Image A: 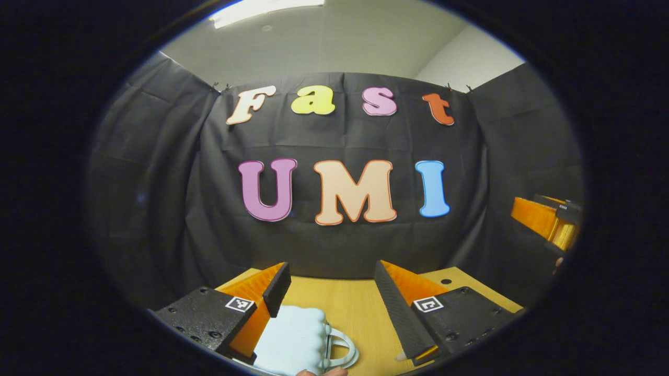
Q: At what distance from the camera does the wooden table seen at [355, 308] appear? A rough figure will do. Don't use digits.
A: Forty-three centimetres
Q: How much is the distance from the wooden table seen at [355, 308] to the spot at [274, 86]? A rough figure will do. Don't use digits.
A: One hundred thirty-one centimetres
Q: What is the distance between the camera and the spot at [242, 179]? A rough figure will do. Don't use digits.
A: Seventy centimetres
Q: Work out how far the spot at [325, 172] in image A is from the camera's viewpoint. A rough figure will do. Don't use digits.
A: Sixty-eight centimetres
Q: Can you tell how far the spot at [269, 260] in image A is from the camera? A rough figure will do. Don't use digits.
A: Seventy centimetres
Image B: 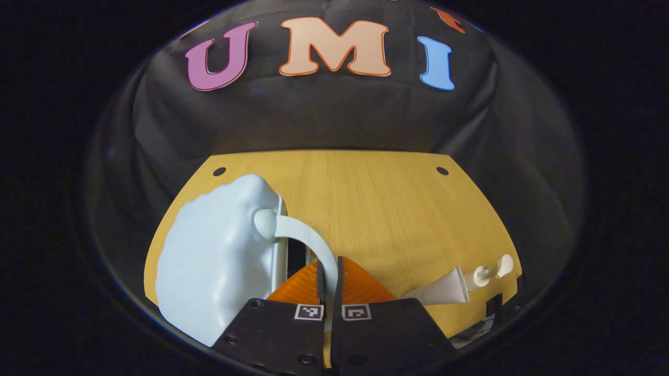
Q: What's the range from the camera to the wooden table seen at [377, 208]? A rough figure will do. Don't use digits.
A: Forty-one centimetres
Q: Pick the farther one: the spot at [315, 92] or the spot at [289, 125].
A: The spot at [289, 125]
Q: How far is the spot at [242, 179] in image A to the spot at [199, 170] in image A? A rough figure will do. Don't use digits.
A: Thirty-six centimetres
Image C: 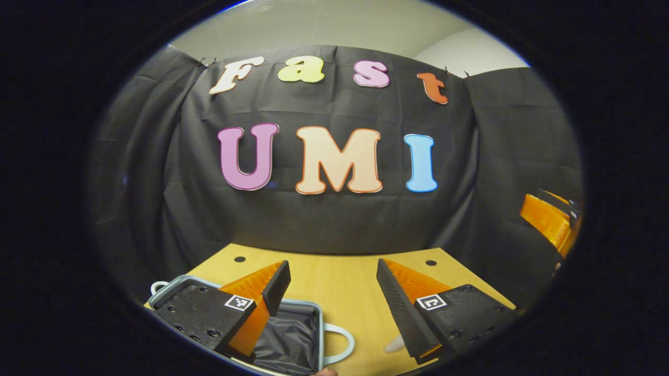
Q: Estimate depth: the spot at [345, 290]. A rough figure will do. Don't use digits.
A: Forty-five centimetres
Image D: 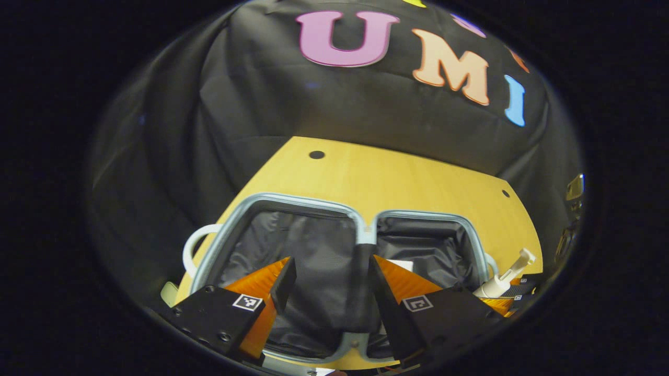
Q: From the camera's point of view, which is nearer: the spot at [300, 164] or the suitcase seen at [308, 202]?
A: The suitcase seen at [308, 202]
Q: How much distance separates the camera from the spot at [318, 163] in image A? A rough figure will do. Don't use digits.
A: Sixty-nine centimetres
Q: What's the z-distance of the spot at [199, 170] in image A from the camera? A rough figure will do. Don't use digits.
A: Seventy-three centimetres
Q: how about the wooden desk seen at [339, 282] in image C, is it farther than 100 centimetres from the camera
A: Nope
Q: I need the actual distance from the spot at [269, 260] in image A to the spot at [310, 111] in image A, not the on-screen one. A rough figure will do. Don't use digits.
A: Eighty-six centimetres
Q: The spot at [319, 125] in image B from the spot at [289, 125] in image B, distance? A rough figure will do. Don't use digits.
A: Eleven centimetres
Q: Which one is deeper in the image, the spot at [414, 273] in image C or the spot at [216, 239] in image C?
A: The spot at [216, 239] in image C
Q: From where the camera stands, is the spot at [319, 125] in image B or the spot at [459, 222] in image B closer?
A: The spot at [459, 222] in image B
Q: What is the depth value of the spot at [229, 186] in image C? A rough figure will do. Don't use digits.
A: Sixty-three centimetres
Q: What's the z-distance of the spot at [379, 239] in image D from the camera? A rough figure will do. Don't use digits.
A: Twenty-nine centimetres
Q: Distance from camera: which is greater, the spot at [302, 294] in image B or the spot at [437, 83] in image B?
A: The spot at [437, 83] in image B
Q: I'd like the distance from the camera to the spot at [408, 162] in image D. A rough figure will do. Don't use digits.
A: Fifty-six centimetres
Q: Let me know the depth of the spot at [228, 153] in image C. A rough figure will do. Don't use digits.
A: Sixty centimetres
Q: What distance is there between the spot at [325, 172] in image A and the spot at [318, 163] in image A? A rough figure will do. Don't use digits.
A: Five centimetres
